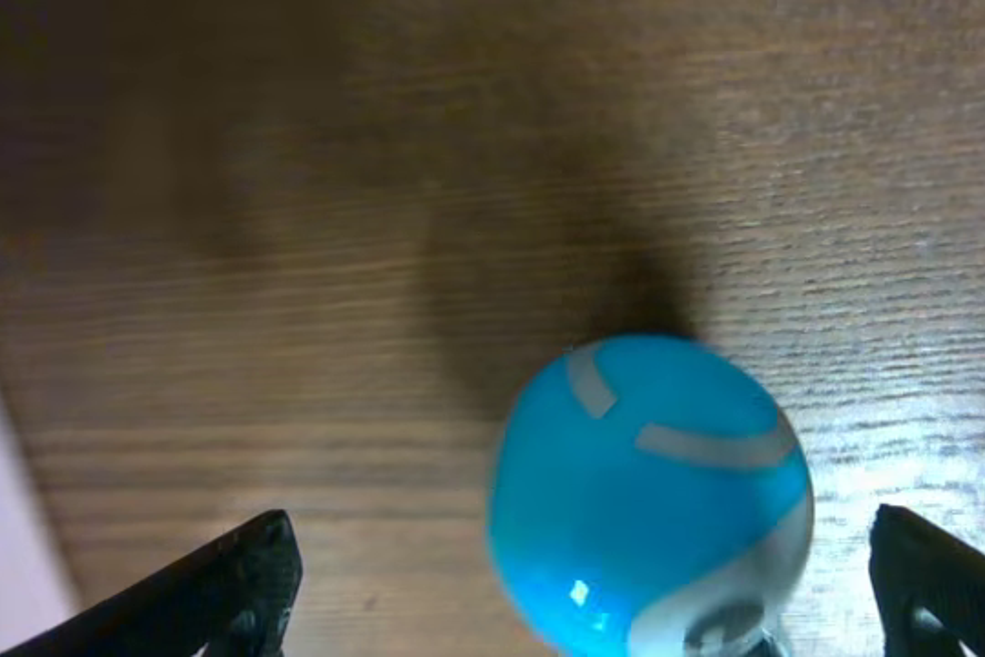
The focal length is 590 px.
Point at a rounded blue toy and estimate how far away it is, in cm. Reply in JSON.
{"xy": [652, 499], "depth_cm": 8.6}
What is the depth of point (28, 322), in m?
0.145
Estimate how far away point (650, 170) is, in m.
0.127
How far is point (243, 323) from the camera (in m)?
0.142
